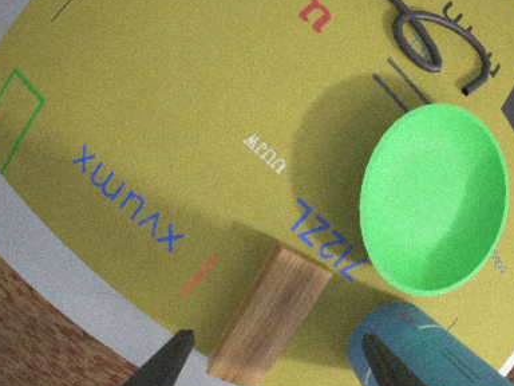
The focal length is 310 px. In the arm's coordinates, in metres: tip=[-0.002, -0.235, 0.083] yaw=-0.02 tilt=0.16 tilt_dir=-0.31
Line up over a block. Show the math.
Block: at (268, 316)
Where the gripper would land: (271, 315)
Gap right in the picture ≈ -0.002 m
Gap up in the picture ≈ -0.001 m
Picture right, in the arm's axes = (cos(yaw), sin(yaw)) = (cos(-0.02), sin(-0.02)) = (1.000, -0.020)
Picture up, in the arm's axes = (-sin(yaw), cos(yaw)) = (0.020, 1.000)
Move = gap right × picture right + gap up × picture up = -0.002 × (1.000, -0.020) + (-0.001) × (0.020, 1.000) = (-0.002, -0.001) m
Goal = tip + move = (-0.002, -0.235) + (-0.002, -0.001) = (-0.004, -0.236) m
Length of the move = √((-0.002)² + (-0.001)²) = 0.002 m
Lined up already (within 0.02 m)? 0.002 < 0.02, so yes
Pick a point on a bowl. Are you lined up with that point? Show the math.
Bowl: at (434, 200)
Where the gripper would land: (271, 315)
Gap right in the picture ≈ 0.088 m
Gap up in the picture ≈ 0.051 m
Picture right, in the arm's axes = (cos(yaw), sin(yaw)) = (cos(-0.02), sin(-0.02)) = (1.000, -0.020)
Picture up, in the arm's axes = (-sin(yaw), cos(yaw)) = (0.020, 1.000)
Move = gap right × picture right + gap up × picture up = 0.088 × (1.000, -0.020) + 0.051 × (0.020, 1.000) = (0.089, 0.049) m
Goal = tip + move = (-0.002, -0.235) + (0.089, 0.049) = (0.087, -0.186) m
Length of the move = √(0.089² + 0.049²) = 0.102 m
Lined up (within 0.02 m)? 0.102 ≥ 0.02, so no
